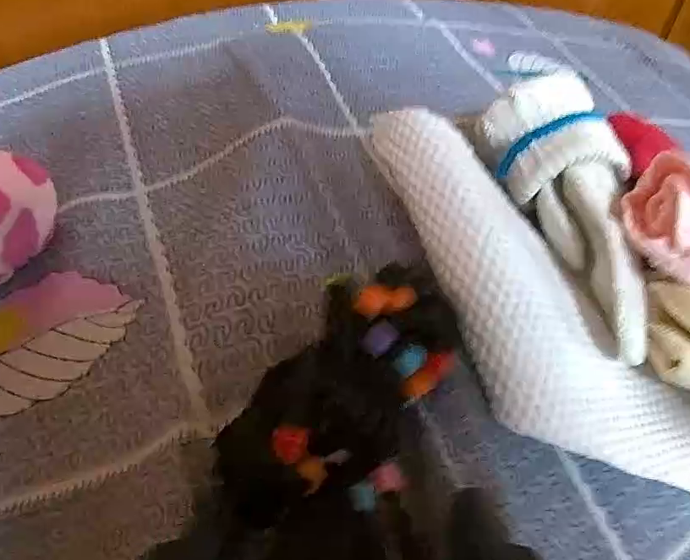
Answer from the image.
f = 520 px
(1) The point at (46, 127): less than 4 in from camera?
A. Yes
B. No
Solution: B
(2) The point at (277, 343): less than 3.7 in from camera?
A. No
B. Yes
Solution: A
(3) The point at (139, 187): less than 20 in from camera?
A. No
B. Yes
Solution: B
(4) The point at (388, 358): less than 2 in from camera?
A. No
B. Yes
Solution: A
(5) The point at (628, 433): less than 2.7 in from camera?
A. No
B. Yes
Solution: A
